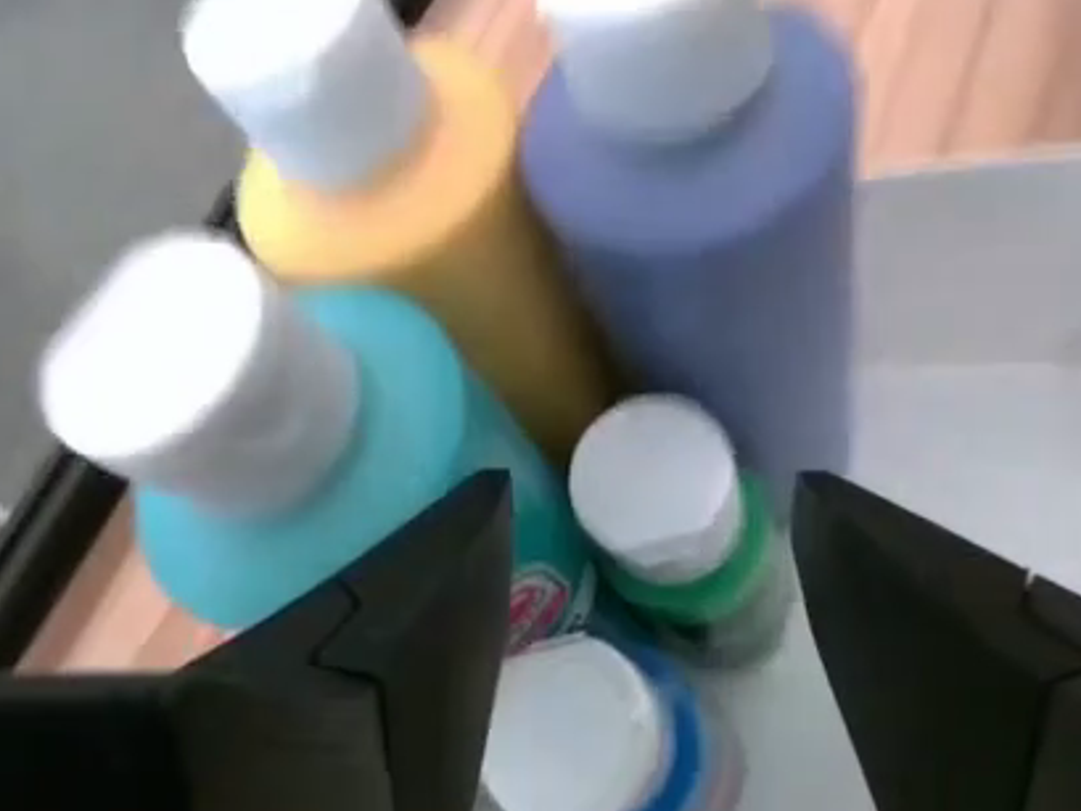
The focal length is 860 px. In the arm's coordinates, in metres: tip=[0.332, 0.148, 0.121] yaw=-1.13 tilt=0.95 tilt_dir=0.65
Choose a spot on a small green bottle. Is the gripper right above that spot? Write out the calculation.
Small green bottle: pixel (667, 519)
Where the gripper would land: (716, 625)
Error right in the image ~ -0.002 m
Error up in the image ~ 0.007 m
Image right, in the arm's axes = (cos(yaw), sin(yaw)) = (cos(-1.13), sin(-1.13)) = (0.427, -0.904)
Image up, in the arm's axes = (-sin(yaw), cos(yaw)) = (0.904, 0.427)
Move = error right * image right + error up * image up = -0.002 * (0.427, -0.904) + 0.007 * (0.904, 0.427) = (0.005, 0.005) m
Goal = tip + move = (0.332, 0.148) + (0.005, 0.005) = (0.337, 0.153) m
Length of the move = sqrt(0.005**2 + 0.005**2) = 0.007 m
Lined up (within 0.02 m)? 0.007 < 0.02, so yes
